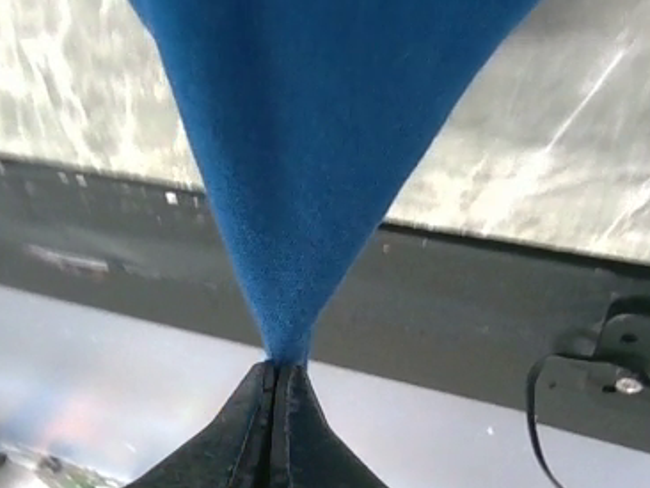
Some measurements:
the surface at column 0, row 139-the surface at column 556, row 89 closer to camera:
surface at column 556, row 89
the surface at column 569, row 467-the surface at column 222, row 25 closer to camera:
surface at column 222, row 25
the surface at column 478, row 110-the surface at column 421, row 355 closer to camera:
surface at column 478, row 110
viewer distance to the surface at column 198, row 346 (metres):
0.439
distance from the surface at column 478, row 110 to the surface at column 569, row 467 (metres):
0.245
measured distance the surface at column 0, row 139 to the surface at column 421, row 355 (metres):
0.238
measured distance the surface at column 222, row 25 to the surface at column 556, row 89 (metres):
0.124
